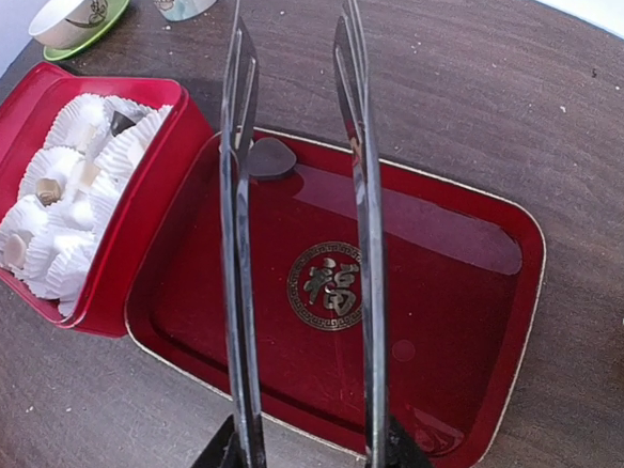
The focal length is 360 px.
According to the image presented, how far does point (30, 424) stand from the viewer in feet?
0.698

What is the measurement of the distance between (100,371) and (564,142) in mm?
390

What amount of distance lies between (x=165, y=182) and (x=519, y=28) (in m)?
0.347

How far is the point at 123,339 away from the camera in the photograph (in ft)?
0.750

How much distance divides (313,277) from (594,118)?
268 mm

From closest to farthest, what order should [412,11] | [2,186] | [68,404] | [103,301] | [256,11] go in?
[103,301] < [68,404] < [2,186] < [412,11] < [256,11]

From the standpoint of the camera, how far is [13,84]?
0.396 metres

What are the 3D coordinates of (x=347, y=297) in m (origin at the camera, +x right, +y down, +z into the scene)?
(0.021, 0.038, 0.214)

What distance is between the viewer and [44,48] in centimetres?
37.5

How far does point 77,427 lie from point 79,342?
68 mm

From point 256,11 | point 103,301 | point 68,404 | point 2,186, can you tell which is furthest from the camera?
point 256,11

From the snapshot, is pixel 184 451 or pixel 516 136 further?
pixel 516 136

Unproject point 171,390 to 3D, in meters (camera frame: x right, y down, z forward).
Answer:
(-0.092, 0.103, 0.211)

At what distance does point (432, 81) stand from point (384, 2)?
0.394 ft

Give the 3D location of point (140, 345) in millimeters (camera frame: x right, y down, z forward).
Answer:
(-108, 70, 203)

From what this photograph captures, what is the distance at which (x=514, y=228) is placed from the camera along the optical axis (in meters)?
0.206

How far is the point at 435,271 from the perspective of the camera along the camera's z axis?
8.32 inches

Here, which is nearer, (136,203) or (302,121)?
(136,203)

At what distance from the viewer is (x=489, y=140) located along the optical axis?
0.780 feet

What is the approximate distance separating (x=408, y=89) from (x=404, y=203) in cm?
10.1

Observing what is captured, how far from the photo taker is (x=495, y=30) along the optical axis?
0.277 m

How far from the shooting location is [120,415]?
0.209 metres

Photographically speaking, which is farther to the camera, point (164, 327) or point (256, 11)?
point (256, 11)
